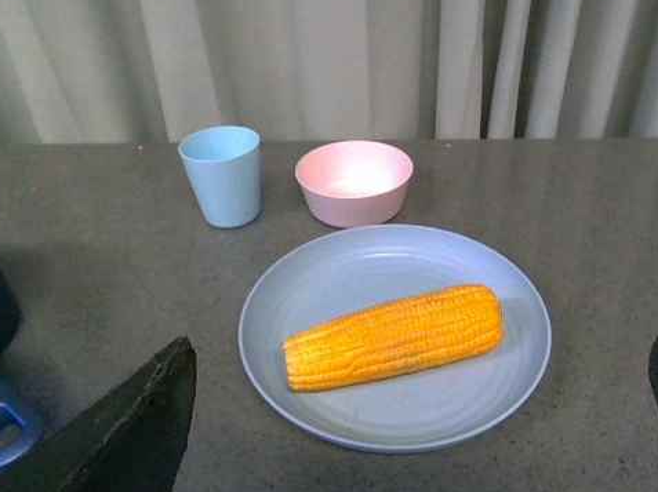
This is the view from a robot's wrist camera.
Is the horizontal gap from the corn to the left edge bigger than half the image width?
Yes
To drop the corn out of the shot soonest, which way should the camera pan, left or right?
Left
